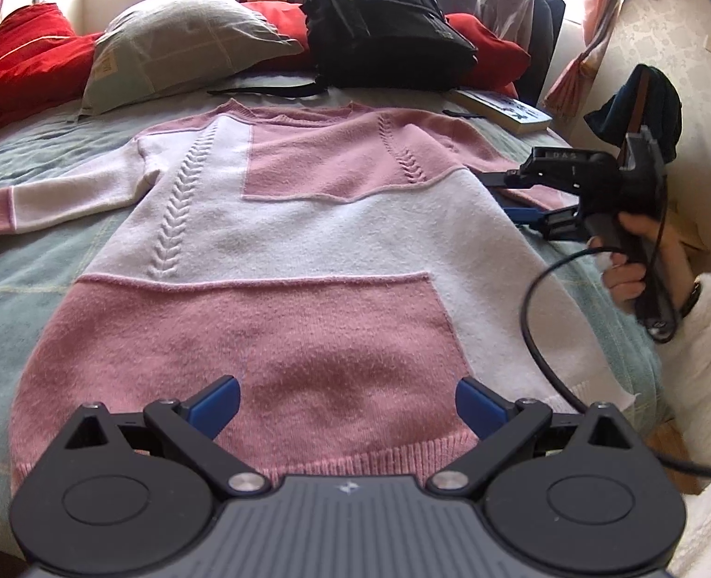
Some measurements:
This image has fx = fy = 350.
- What's the camera's distance to the spot at (431, 32)? In millimetres, please. No need to be exact. Answer in a sentence.
- The camera is 523 millimeters from the spot at (431, 32).
- What's the camera's distance to the spot at (105, 317)? In millimetres, please. No need to be exact. Answer in a sentence.
- The camera is 173 millimeters from the spot at (105, 317).
- What's the camera's distance to the spot at (188, 26)? In millimetres, please. No need to be exact. Answer in a sentence.
- The camera is 475 millimeters from the spot at (188, 26).
- What's the camera's distance to the spot at (560, 519)? In millimetres, please. No need to be exact. Answer in a sentence.
- The camera is 42 millimeters from the spot at (560, 519).
- What's the camera's distance to the spot at (220, 135)? In millimetres, please. No need to be exact. Answer in a sentence.
- The camera is 343 millimeters from the spot at (220, 135).
- What's the camera's distance to the spot at (102, 365)? In millimetres, please. No need to be exact. Answer in a sentence.
- The camera is 156 millimeters from the spot at (102, 365).
- what is distance between the spot at (188, 26) and the spot at (105, 317)
In millimetres, please. No need to be exact. Answer in a sentence.
- They're about 639 millimeters apart.
- Is the camera more than 3000 millimeters away from the spot at (578, 114)? Write 1 for yes and 0 for no.
- 0
